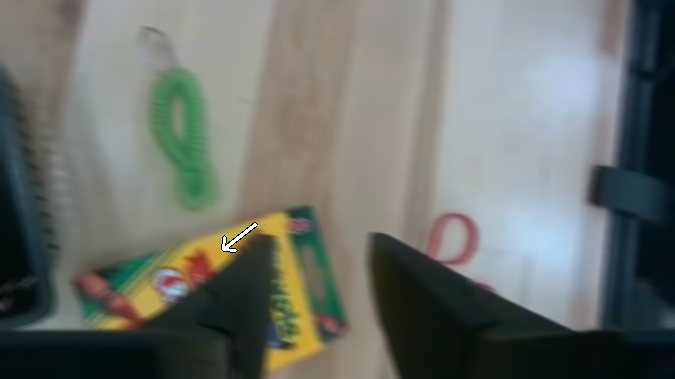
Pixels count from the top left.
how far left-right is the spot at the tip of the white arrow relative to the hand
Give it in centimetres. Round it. 4 cm left
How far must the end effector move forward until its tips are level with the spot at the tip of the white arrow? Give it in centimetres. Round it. 6 cm
